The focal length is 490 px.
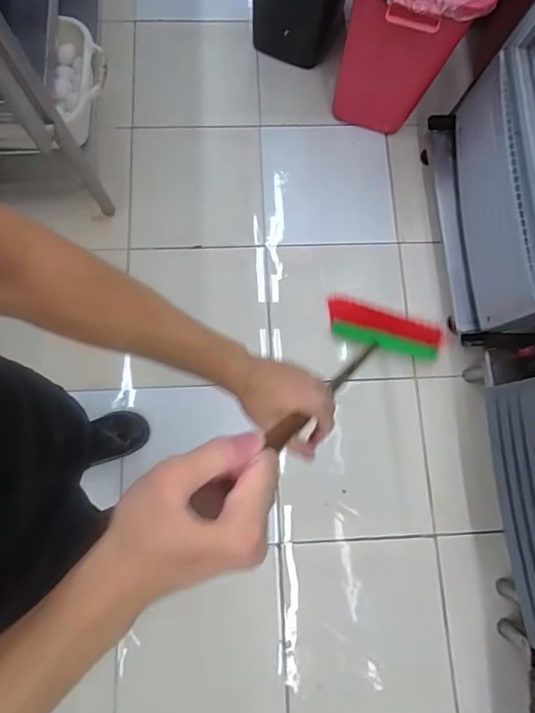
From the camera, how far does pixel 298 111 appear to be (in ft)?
4.815

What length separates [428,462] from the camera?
1.392m

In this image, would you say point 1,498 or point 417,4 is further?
point 417,4

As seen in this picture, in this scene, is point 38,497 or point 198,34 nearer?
point 38,497

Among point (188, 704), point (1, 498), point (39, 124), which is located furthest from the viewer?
point (188, 704)

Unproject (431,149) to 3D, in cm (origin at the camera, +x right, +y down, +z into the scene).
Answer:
(50.7, -64.3, 144.8)

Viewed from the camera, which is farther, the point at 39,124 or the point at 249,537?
the point at 39,124

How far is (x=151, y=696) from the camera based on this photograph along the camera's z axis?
137.3cm

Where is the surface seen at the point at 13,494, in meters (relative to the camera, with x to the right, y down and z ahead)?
(-0.255, 0.135, 0.504)

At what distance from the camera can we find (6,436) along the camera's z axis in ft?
1.651

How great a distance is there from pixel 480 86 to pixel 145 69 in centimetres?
103.7

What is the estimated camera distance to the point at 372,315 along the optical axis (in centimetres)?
139.5

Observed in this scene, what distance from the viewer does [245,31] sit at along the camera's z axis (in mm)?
1470

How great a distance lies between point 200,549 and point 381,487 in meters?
1.171

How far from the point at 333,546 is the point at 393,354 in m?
0.528

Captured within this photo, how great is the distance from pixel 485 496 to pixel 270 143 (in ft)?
3.960

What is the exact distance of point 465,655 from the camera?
1319mm

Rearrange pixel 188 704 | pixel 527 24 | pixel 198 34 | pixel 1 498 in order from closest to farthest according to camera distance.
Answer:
pixel 1 498
pixel 527 24
pixel 188 704
pixel 198 34

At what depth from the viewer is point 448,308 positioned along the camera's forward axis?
1.499m

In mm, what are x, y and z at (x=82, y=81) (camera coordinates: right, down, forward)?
(-485, -723, 1182)

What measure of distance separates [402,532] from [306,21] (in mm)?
1449

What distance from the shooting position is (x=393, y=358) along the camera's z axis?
138.7 centimetres

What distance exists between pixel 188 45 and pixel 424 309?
1159mm
